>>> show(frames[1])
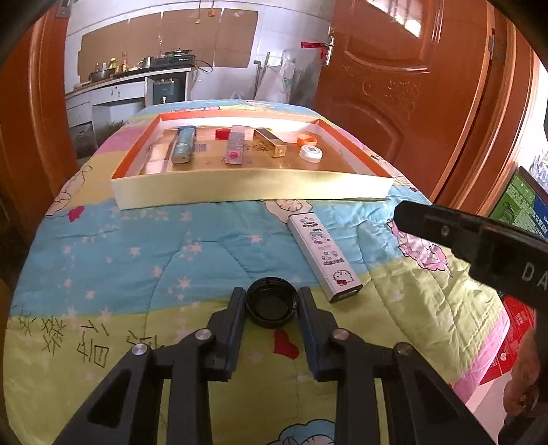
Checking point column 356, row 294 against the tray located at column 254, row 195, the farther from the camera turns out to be the tray located at column 254, row 195.
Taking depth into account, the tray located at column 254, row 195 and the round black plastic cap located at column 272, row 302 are four inches apart.
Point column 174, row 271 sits five inches from the camera.
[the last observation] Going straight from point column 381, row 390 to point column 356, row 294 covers three inches.
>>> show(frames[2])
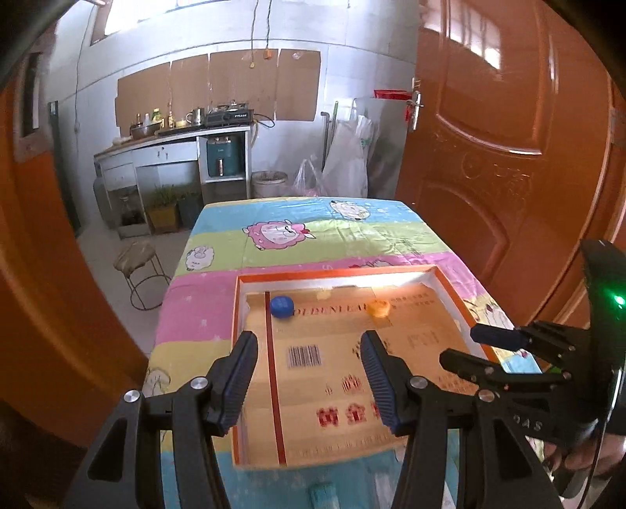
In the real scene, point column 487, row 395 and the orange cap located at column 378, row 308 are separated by nine inches, point to point.
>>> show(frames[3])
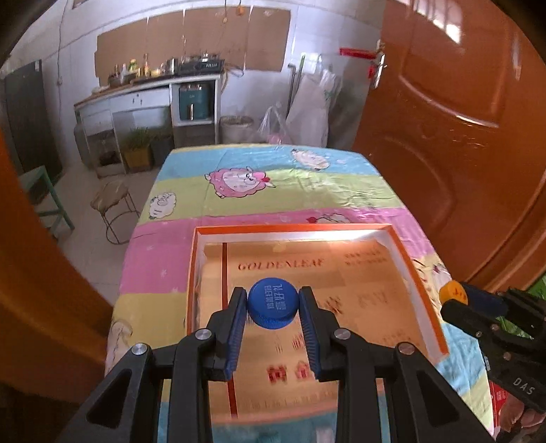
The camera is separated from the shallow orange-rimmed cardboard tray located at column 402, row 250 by eleven inches.
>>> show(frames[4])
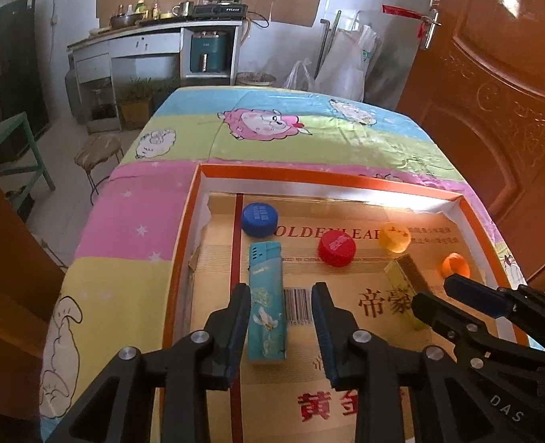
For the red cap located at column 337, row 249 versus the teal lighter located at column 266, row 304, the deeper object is the red cap.
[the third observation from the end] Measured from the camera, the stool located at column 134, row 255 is thirty-eight inches away.
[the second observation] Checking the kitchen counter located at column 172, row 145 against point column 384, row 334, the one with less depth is point column 384, row 334.
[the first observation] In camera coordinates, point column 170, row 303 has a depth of four inches.
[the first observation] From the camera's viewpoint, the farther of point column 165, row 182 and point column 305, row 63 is point column 305, row 63.
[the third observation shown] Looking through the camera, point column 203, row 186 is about fifteen inches away.
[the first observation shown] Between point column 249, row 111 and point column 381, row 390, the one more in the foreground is point column 381, row 390.
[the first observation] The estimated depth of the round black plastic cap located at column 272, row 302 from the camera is five inches.
